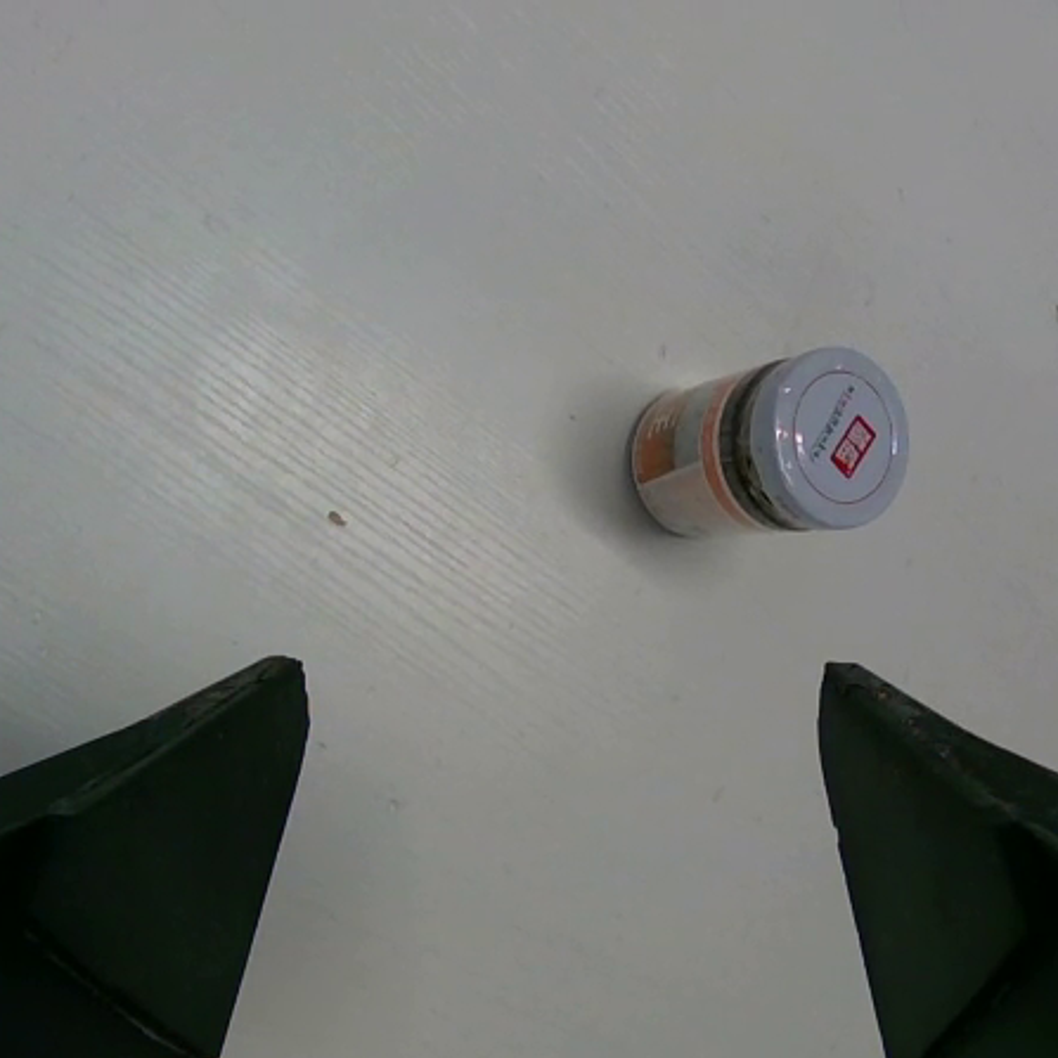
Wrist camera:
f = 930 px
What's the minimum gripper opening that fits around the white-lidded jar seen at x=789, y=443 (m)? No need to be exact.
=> Around 0.05 m across.
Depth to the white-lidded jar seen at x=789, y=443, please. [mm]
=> The camera is 298 mm from the white-lidded jar seen at x=789, y=443.
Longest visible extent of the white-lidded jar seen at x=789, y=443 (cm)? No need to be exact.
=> close to 10 cm
